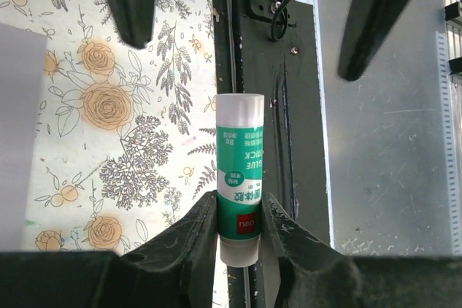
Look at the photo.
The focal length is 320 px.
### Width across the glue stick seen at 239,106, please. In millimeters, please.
About 18 mm.

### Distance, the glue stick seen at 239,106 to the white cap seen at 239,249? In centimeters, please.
It comes to 6 cm.

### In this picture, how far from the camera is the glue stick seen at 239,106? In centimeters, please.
About 12 cm.

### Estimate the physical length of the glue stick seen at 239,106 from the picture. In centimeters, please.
Maybe 7 cm.

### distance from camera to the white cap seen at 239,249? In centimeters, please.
The white cap seen at 239,249 sits about 13 cm away.

